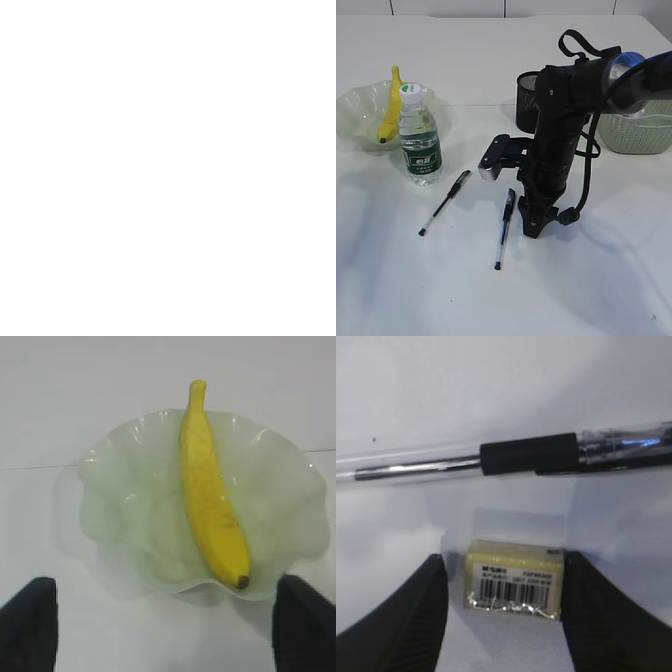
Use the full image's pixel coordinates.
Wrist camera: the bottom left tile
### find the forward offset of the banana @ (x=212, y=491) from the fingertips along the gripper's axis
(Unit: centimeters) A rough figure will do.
30 cm

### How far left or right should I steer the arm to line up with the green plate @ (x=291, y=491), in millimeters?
119 mm right

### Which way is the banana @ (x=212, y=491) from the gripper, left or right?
right

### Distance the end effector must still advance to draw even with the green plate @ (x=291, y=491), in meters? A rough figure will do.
0.30 m

